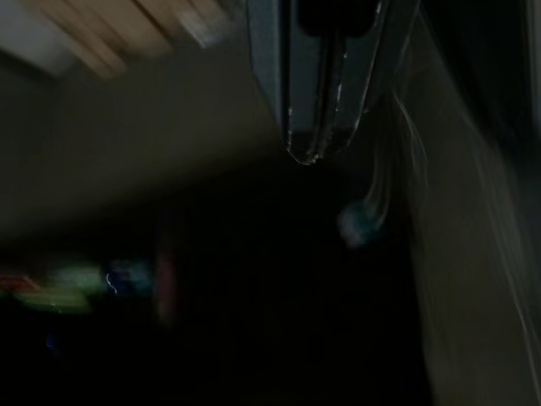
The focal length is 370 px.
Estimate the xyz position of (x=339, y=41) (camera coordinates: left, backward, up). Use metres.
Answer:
(-0.013, -0.067, 0.029)

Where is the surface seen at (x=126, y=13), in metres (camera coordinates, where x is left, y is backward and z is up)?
(0.219, -0.567, 0.287)

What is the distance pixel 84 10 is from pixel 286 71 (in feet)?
2.074

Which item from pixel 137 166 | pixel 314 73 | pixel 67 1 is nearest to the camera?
pixel 314 73

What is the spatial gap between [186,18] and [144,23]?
2.62 inches

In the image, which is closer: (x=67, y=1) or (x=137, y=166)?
(x=67, y=1)

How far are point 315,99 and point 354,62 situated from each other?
11mm

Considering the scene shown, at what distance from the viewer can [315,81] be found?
7.3 cm

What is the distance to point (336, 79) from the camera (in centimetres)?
7.2

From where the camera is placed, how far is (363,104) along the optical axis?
79 millimetres

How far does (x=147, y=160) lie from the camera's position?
0.858 meters

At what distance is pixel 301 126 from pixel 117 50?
2.165 feet

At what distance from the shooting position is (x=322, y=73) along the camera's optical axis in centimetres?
7.1

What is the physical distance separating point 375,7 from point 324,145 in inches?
1.42

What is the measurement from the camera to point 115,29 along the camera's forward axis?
1.952ft

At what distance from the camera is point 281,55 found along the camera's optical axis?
7.0 cm

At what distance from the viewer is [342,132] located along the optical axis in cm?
8.7

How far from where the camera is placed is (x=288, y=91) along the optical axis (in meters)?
0.076

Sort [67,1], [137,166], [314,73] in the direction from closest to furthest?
[314,73], [67,1], [137,166]

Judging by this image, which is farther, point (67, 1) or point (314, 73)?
point (67, 1)

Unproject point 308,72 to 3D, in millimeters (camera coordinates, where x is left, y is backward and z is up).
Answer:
(-7, -71, 25)
